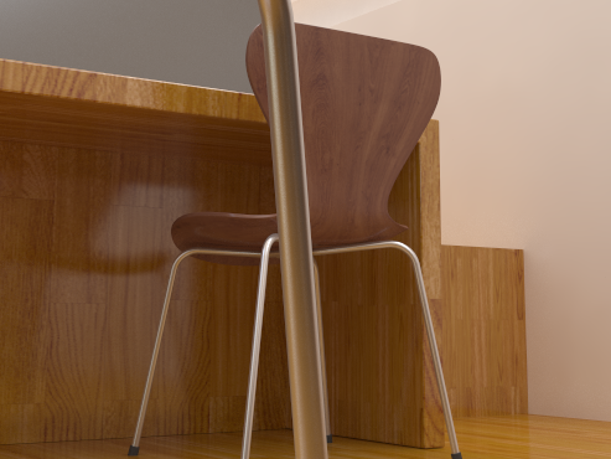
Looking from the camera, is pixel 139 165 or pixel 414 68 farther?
pixel 139 165

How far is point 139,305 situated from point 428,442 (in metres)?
0.63

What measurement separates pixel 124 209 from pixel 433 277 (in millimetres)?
630

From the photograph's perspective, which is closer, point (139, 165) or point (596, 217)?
point (139, 165)

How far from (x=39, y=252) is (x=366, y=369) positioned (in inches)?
26.3

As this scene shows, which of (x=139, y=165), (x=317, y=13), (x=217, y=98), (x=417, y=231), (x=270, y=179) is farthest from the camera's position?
(x=317, y=13)

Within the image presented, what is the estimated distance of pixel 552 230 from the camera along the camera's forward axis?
9.21 feet

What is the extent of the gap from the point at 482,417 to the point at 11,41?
1.43 m

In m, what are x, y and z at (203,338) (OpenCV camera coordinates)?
(-0.21, 0.22, 2.29)

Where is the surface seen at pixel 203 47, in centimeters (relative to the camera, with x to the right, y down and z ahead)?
(-22, -40, 239)

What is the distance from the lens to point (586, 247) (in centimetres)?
271

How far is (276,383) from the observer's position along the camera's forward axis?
2.38 m

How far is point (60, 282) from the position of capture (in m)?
2.12

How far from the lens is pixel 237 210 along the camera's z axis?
2.35 meters

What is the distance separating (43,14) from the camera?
7.15ft

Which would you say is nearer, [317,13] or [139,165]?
[139,165]

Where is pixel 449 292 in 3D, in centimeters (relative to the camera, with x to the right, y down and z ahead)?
(35, 15, 273)

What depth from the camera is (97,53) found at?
7.35 ft

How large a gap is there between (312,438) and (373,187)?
1409 millimetres

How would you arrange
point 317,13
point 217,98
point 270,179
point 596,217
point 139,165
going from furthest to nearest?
point 317,13
point 596,217
point 270,179
point 139,165
point 217,98

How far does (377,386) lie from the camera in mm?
2137

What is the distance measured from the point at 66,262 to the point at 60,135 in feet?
0.88

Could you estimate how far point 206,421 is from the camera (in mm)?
2278
